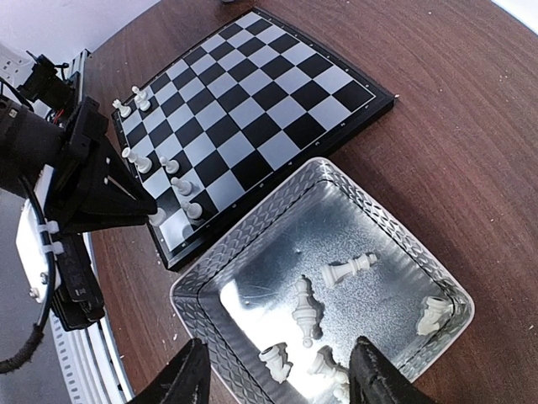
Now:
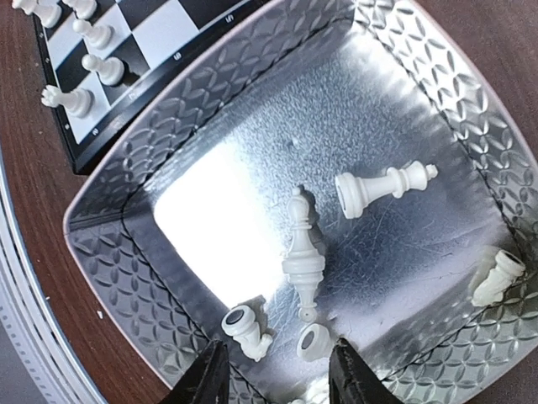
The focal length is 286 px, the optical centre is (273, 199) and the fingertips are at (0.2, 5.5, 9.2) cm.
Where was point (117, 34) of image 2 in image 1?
[195, 187]
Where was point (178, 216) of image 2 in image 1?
[234, 296]
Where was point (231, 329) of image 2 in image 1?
[264, 356]
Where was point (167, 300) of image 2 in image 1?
[224, 345]
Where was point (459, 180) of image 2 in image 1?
[395, 260]
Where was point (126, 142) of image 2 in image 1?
[211, 250]
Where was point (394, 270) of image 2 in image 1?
[361, 317]
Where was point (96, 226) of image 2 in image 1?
[184, 297]
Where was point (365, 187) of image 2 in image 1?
[334, 270]
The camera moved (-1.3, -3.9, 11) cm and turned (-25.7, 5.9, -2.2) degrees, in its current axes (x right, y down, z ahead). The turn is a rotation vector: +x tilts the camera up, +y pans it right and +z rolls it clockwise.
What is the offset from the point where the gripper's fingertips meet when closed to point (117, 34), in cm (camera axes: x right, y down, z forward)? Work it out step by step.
Same point in image 1: (195, 187)
Lens distortion: too large to triangulate
Depth ≈ 12.9 cm
Right of the camera ≈ -9.0 cm
Down from the camera ≈ -9.6 cm
From the fingertips = (right, down, depth) - fingertips = (-9.0, -9.6, 12.9) - (0.2, 5.5, 9.2) = (-9.2, -15.1, 3.7) cm
Would the fingertips close on that exact spot? no
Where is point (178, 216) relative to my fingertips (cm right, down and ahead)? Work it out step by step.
Same point in image 1: (234, 296)
Lens distortion: too large to triangulate
Depth ≈ 14.4 cm
Right of the camera ≈ -5.0 cm
Down from the camera ≈ 0.9 cm
From the fingertips = (right, down, depth) - fingertips = (-5.0, 0.9, 14.4) - (0.2, 5.5, 9.2) = (-5.2, -4.6, 5.2) cm
Would the fingertips close on that exact spot? no
